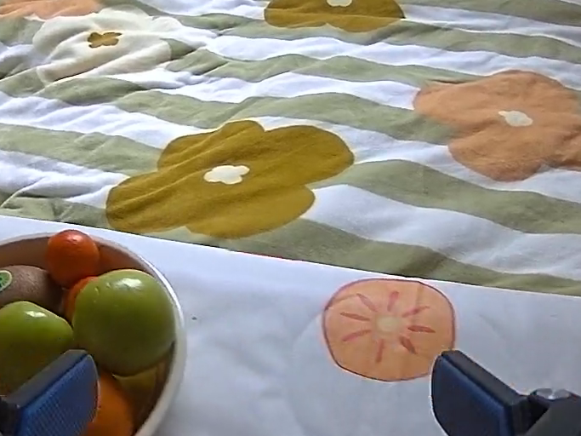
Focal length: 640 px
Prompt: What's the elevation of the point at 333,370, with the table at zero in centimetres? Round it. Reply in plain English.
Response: It's 0 cm up.

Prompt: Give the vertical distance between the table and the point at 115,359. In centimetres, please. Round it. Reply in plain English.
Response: Its height is 4 cm.

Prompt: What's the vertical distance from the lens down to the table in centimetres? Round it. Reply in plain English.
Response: The camera is at 29 cm.

